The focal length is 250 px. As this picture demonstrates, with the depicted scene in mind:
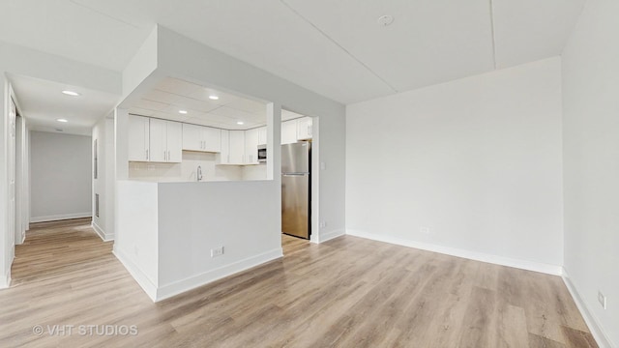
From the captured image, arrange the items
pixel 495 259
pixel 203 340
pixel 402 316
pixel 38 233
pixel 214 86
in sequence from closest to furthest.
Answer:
pixel 203 340 → pixel 402 316 → pixel 214 86 → pixel 495 259 → pixel 38 233

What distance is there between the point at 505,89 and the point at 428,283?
2636 mm

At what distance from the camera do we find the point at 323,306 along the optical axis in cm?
222

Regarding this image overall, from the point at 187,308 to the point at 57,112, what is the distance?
433 centimetres

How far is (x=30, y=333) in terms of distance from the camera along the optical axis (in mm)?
1845

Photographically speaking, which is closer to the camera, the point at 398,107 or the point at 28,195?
the point at 398,107

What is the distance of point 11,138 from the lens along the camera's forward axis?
281 cm

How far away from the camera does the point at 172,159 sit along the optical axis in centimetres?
514

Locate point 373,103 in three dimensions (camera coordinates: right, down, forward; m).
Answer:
(1.16, -1.26, 4.50)

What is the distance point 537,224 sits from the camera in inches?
118

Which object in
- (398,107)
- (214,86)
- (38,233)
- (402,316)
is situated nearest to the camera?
(402,316)

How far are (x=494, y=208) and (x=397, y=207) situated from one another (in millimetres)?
1333

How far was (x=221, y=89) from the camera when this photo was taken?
2852 millimetres

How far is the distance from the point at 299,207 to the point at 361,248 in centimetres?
133

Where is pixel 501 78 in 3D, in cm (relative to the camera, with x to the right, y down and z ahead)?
(249, -124, 323)

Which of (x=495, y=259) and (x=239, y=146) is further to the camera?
(x=239, y=146)

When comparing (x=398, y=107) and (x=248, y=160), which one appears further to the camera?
(x=248, y=160)

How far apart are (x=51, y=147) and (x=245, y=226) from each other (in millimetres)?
6900

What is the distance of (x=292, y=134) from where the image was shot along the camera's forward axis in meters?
5.06

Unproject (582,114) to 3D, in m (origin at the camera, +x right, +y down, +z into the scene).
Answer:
(2.33, -0.51, 2.13)

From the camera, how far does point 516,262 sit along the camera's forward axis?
3.13m

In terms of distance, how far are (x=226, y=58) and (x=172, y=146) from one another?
3054 millimetres

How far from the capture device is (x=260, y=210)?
129 inches
